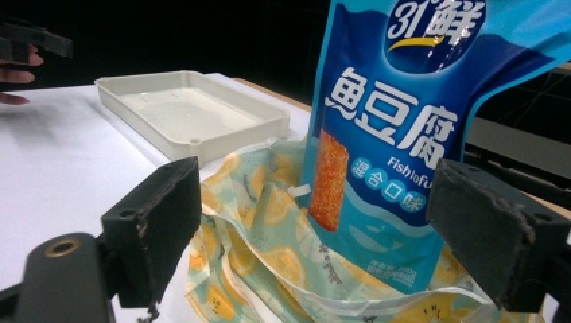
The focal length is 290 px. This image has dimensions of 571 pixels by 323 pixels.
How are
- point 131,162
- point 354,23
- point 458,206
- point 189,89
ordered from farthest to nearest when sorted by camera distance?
point 189,89, point 131,162, point 354,23, point 458,206

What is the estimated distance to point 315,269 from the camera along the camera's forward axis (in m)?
0.179

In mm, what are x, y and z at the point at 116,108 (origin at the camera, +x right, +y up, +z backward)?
(-277, 90, -480)

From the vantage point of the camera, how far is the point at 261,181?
0.261m

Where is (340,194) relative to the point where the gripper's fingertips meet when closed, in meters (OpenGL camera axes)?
(0.036, -0.018, -0.123)

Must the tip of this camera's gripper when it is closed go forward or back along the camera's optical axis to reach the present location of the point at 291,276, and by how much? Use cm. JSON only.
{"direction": "forward", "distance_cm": 7.9}

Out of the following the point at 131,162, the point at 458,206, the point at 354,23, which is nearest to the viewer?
the point at 458,206

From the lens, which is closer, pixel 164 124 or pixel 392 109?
pixel 392 109

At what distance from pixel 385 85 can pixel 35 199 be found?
351 mm

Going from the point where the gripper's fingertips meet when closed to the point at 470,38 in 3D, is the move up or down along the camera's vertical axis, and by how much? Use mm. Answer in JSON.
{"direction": "up", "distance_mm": 81}

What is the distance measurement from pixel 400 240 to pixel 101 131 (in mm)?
440

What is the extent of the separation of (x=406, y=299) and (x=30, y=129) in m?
0.525

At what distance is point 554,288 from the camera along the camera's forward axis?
6.2 cm

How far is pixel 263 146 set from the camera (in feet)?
0.920

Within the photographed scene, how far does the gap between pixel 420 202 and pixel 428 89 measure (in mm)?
72

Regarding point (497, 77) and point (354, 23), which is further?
point (354, 23)

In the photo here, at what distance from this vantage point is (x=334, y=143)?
0.802 feet

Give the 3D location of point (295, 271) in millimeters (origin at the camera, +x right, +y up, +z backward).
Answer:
(7, -71, -191)

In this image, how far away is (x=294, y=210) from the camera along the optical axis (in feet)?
0.703

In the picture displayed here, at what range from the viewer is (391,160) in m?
0.201

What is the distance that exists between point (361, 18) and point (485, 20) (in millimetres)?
89

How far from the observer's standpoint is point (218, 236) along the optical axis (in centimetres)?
22.8

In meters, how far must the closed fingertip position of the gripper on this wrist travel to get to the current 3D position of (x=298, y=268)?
0.100

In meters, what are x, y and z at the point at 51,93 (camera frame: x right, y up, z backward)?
(-0.435, 0.129, -0.542)

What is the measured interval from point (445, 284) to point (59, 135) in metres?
0.508

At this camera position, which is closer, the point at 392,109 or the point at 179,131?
the point at 392,109

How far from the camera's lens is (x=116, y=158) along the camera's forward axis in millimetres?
380
